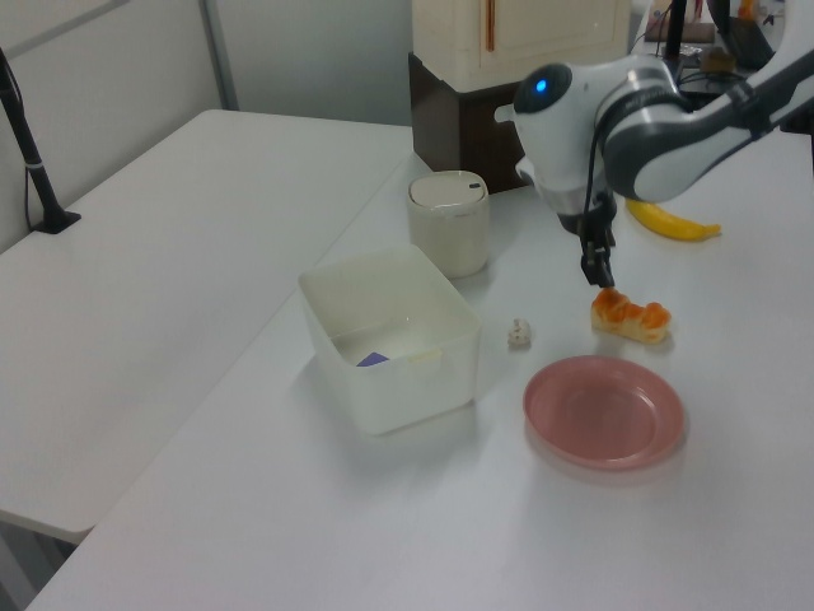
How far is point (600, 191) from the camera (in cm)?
93.6
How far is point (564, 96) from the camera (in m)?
0.823
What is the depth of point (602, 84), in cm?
83.6
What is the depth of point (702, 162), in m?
0.792
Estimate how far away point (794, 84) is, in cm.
74.9
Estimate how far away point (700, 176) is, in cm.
81.0
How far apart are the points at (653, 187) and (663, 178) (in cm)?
1.4
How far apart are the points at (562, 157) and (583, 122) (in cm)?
4.3
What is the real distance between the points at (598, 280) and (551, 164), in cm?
22.4
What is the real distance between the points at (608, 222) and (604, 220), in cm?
0.9
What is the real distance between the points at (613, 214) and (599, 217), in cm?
3.0
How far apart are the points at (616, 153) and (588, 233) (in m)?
0.198
